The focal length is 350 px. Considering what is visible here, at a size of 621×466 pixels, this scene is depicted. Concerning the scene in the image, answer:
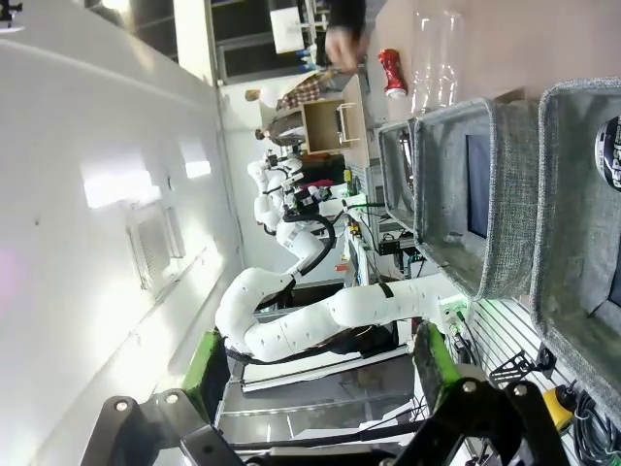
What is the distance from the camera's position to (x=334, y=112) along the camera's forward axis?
252.1 cm

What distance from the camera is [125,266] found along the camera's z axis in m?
2.391

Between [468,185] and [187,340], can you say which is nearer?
[468,185]

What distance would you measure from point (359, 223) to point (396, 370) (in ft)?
6.596

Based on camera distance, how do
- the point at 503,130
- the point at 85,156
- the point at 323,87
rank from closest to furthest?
1. the point at 503,130
2. the point at 85,156
3. the point at 323,87

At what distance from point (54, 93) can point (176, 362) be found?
7.821 feet

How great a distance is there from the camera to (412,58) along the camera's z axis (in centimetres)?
70.0

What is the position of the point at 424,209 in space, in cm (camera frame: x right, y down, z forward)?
(20.2, -5.2, 59.7)

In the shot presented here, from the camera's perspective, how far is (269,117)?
481.3 centimetres

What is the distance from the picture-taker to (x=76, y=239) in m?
1.883

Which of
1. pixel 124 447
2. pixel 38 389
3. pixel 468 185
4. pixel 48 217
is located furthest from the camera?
pixel 48 217

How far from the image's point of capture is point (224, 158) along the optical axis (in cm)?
501.5

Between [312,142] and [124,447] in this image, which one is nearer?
[124,447]

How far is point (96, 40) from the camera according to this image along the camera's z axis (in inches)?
83.62

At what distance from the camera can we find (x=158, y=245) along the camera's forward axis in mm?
2963

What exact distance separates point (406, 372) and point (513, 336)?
326.2cm

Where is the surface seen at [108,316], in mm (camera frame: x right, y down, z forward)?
(-1370, 526, 2074)

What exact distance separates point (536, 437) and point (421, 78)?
75.5cm

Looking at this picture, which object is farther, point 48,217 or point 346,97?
point 346,97

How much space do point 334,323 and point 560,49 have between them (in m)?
0.786

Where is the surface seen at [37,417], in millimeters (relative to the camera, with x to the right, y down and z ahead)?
(-1429, 940, 1254)

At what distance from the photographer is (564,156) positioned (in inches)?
9.34

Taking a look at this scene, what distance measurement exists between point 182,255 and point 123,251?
1.001 m
